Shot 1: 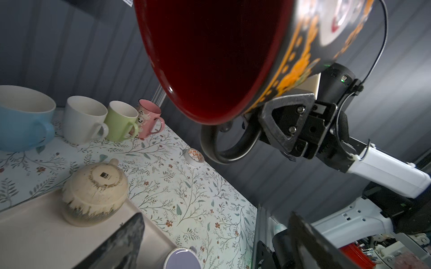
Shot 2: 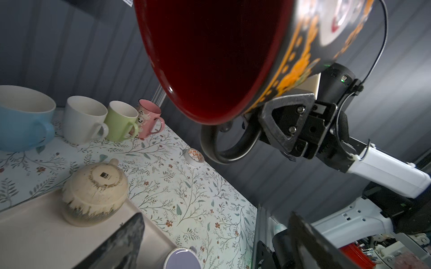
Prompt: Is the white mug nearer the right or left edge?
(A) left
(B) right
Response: (A) left

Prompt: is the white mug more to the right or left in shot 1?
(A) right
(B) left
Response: (B) left

